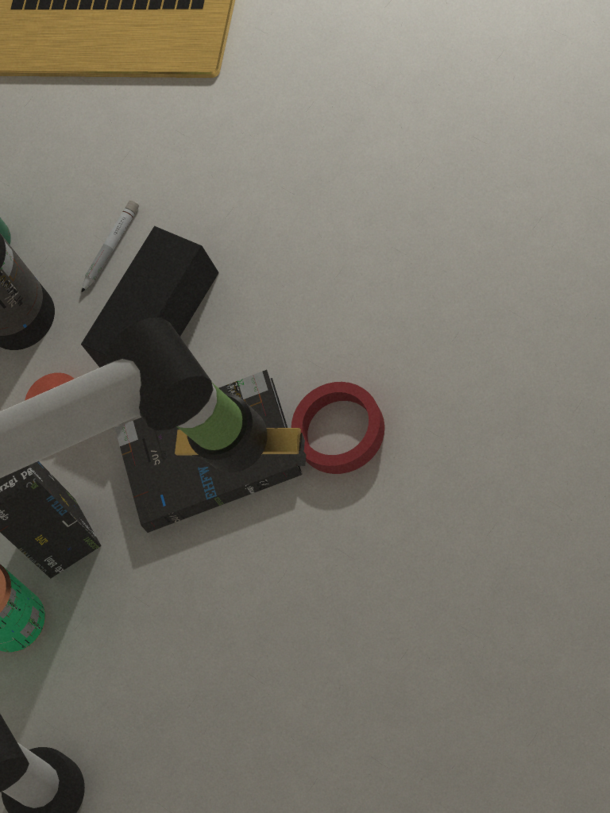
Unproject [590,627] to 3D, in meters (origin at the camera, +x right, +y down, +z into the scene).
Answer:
(0.297, 0.230, 2.165)

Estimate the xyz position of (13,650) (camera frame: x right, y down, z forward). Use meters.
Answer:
(-0.324, 0.271, 2.312)

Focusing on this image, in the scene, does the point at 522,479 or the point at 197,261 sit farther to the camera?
the point at 197,261

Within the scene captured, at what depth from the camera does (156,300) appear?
7.801 ft

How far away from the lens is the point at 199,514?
2333 millimetres

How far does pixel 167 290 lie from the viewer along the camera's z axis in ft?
7.808

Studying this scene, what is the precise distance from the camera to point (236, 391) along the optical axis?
2357 mm

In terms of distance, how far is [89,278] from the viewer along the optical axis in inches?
97.74

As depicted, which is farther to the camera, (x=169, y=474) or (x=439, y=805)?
(x=169, y=474)

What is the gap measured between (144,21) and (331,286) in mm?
466

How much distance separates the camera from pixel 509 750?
213.4 centimetres

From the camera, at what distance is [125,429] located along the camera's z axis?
7.786 ft

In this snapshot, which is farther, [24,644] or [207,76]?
[207,76]

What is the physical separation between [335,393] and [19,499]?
0.380 metres

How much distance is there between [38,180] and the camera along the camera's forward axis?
2.575 meters

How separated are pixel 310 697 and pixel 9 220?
2.431 feet

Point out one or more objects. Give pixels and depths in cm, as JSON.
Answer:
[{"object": "marker", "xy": [110, 244], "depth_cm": 249.4}]

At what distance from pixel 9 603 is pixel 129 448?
238 mm
